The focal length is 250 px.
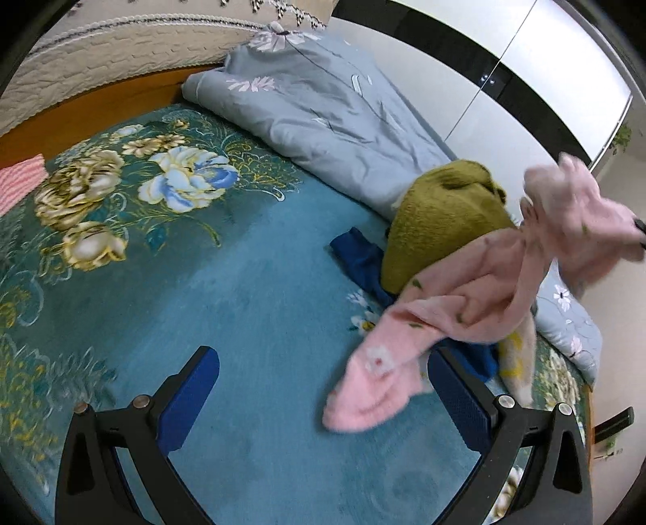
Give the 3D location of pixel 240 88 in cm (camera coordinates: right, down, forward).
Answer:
(-21.3, -49.6, 49.3)

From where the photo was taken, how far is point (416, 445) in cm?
25.4

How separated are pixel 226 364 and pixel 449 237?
334 millimetres

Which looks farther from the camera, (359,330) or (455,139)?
(455,139)

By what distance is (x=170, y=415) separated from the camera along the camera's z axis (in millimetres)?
61

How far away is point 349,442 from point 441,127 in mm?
1675

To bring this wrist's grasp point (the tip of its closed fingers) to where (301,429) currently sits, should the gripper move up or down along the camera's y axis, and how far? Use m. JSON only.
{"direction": "down", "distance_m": 0.127}

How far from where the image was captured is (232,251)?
328 mm

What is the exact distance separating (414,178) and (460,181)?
245mm

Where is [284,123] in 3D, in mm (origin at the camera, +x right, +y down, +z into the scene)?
(-88, -366, 509)

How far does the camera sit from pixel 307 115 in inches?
21.66

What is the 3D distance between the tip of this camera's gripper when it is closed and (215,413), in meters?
0.164

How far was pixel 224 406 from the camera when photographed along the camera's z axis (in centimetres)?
21.3

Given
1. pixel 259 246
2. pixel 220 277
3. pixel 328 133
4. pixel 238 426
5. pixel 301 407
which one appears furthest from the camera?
pixel 328 133

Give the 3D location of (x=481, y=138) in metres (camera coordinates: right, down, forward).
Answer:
(1.016, -0.872, 1.151)

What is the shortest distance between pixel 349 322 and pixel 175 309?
8.82 inches

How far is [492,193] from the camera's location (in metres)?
0.364

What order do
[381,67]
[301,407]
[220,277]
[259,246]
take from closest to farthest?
1. [301,407]
2. [220,277]
3. [259,246]
4. [381,67]

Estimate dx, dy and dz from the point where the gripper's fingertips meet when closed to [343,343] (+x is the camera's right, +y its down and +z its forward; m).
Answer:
(0.029, 0.051, 0.181)

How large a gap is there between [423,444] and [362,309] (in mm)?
216

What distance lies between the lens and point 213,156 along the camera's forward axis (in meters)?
0.441

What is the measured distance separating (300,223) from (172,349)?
28.4cm

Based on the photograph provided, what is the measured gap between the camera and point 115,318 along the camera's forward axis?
0.683ft

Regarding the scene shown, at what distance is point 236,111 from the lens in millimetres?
505

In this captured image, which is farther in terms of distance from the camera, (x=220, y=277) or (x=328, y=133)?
(x=328, y=133)

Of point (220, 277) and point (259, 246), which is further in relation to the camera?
point (259, 246)

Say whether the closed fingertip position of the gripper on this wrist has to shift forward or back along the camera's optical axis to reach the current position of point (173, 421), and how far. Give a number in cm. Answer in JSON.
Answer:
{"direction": "back", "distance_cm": 6.9}
